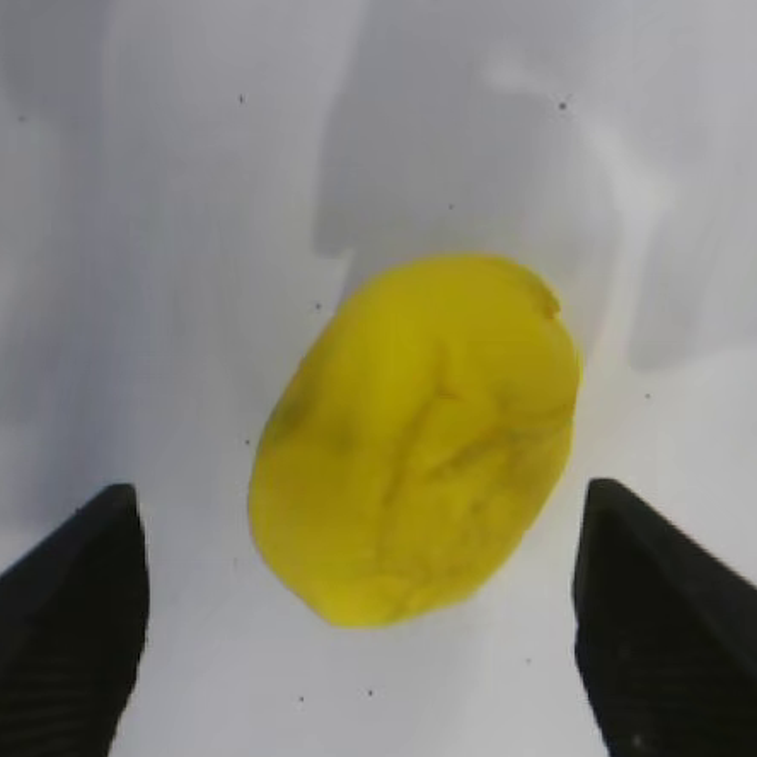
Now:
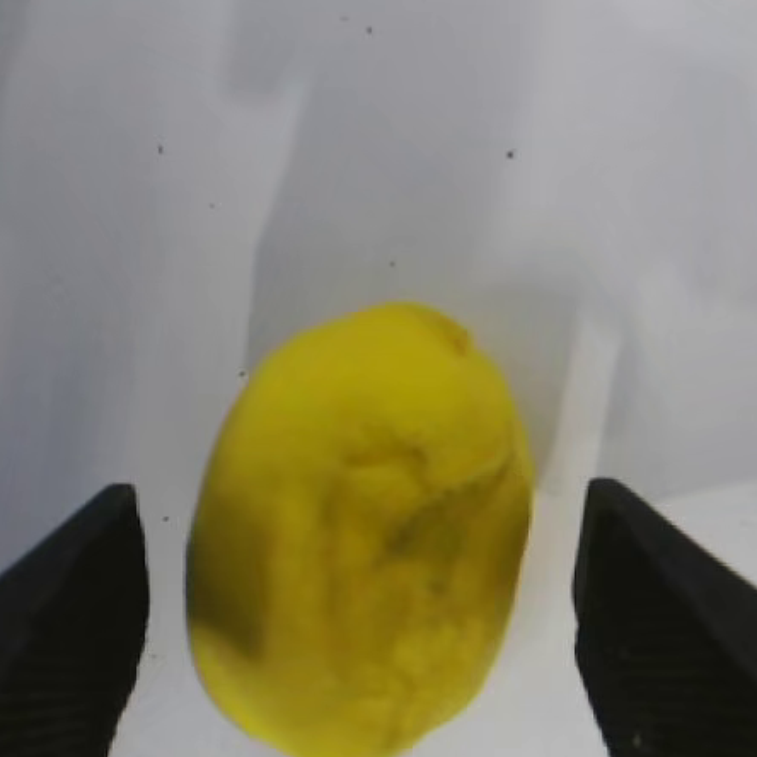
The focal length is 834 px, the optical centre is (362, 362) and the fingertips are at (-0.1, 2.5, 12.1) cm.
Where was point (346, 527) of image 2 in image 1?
[415, 444]
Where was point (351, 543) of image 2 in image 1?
[417, 455]
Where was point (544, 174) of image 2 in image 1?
[594, 125]
